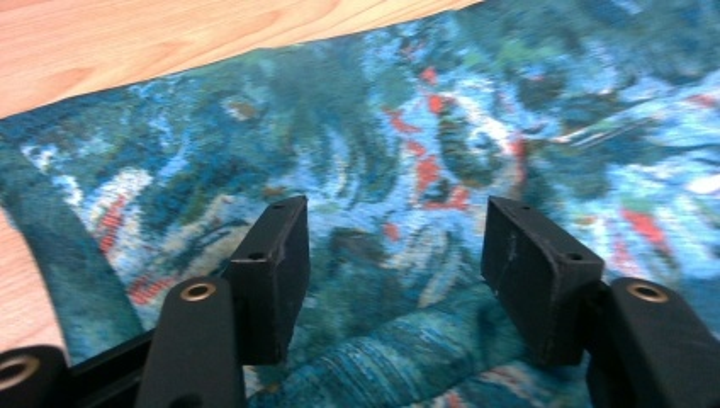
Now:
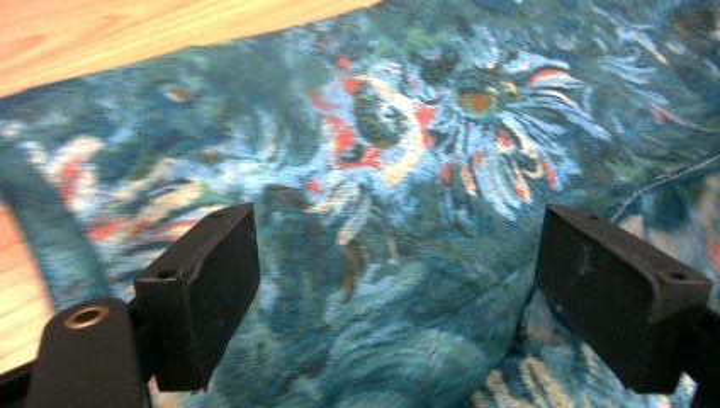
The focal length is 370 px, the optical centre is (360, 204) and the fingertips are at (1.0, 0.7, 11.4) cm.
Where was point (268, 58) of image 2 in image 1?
[344, 66]
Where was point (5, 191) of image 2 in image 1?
[28, 239]
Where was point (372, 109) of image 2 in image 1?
[460, 136]
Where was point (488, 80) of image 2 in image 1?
[600, 111]
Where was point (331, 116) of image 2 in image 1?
[412, 141]
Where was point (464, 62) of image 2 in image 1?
[571, 87]
